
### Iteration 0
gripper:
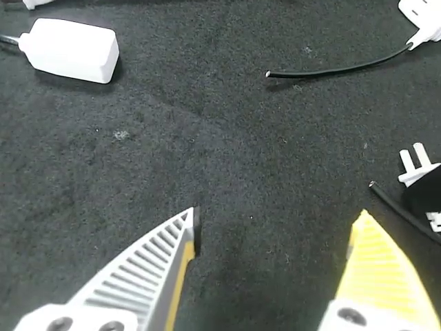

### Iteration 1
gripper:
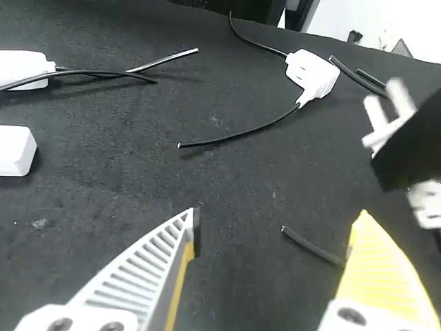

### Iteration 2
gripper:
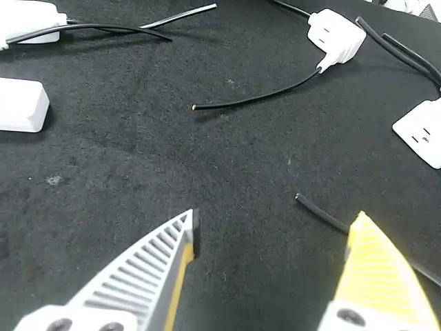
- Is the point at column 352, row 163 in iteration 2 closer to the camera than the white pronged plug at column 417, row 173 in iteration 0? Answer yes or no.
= no
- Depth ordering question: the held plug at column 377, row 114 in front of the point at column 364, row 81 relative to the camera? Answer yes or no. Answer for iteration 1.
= yes
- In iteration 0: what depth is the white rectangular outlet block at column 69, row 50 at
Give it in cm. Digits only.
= 18.4
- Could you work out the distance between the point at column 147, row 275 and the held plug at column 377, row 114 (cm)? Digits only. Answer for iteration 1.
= 11.0
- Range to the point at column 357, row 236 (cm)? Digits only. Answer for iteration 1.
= 12.0
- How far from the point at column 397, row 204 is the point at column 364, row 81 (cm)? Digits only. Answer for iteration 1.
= 15.4
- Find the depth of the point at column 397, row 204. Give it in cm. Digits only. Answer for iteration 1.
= 24.8
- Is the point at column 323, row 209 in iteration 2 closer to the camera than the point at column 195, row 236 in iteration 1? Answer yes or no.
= no
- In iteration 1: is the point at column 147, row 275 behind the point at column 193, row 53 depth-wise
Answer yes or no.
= no
